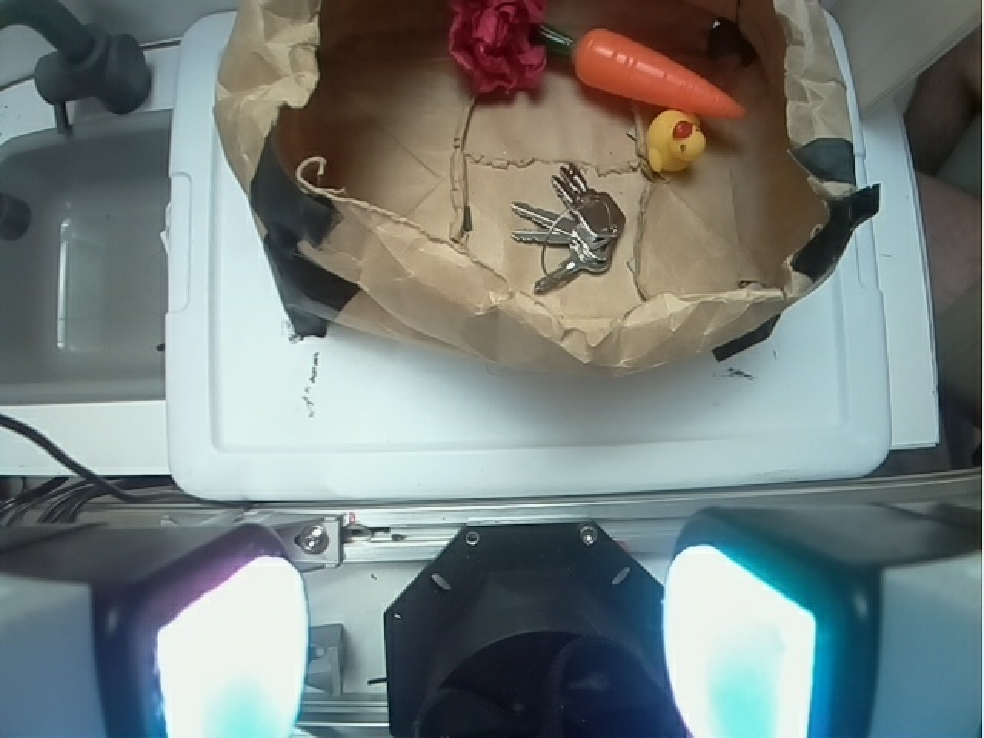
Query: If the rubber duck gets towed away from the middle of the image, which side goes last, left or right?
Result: Left.
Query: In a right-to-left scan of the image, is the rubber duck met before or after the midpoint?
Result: Before.
